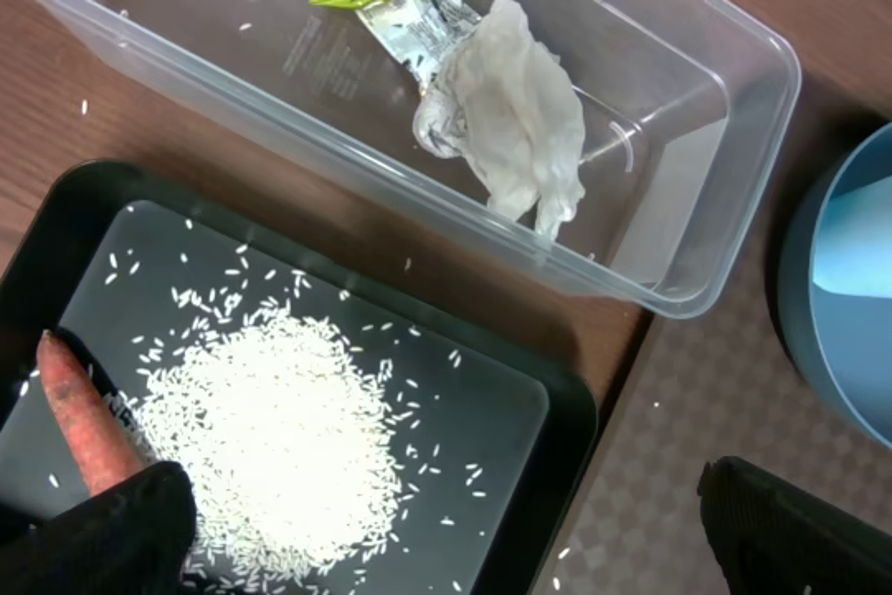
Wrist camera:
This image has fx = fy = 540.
Query: If you pull the carrot toward the centre of the photo, on which side of it are you, left or right?
(A) left (B) right
Result: (B) right
Query: To move the carrot toward the middle of the image, do I slide it right or left?
(A) left (B) right
Result: (B) right
Query: Which way, right or left, is the correct direction to pan the camera to centre the blue plate at (859,364)?
(A) right (B) left
Result: (A) right
